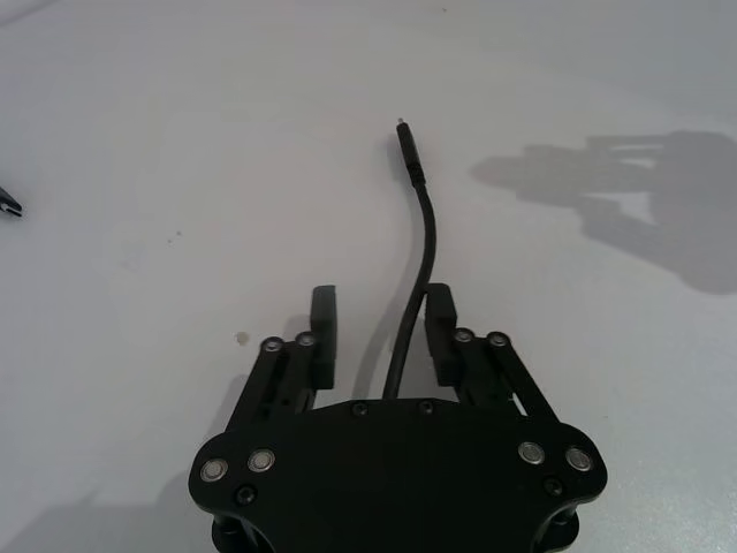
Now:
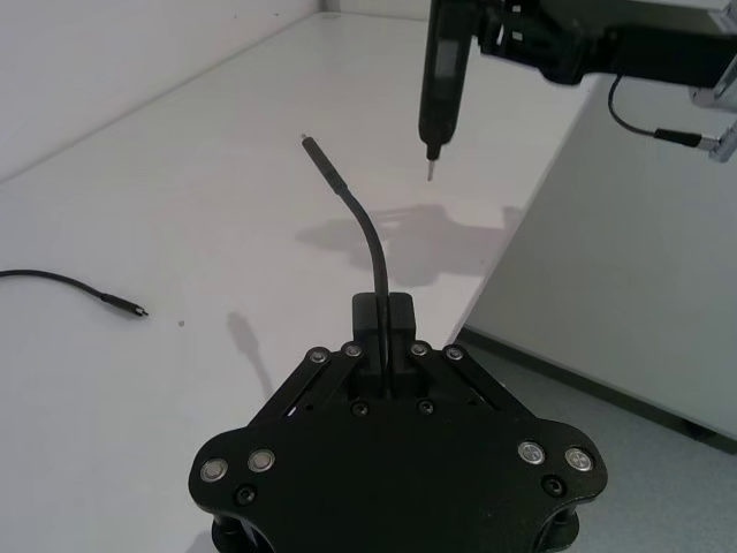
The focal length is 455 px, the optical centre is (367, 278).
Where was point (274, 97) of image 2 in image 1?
out of view
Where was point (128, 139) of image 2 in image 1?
out of view
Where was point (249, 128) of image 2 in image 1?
out of view
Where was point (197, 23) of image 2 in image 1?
out of view
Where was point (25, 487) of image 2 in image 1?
out of view
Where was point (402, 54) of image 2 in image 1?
out of view
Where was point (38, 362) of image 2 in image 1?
out of view
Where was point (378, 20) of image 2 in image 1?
out of view
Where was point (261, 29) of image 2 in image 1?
out of view
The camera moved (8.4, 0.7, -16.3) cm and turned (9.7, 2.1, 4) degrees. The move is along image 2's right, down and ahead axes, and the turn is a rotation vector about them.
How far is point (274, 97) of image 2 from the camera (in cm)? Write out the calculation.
Same point in image 1: out of view, so can't triangulate
Depth by eye ≈ 61.9 cm
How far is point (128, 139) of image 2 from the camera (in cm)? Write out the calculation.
Same point in image 1: out of view, so can't triangulate
Depth by eye ≈ 57.1 cm
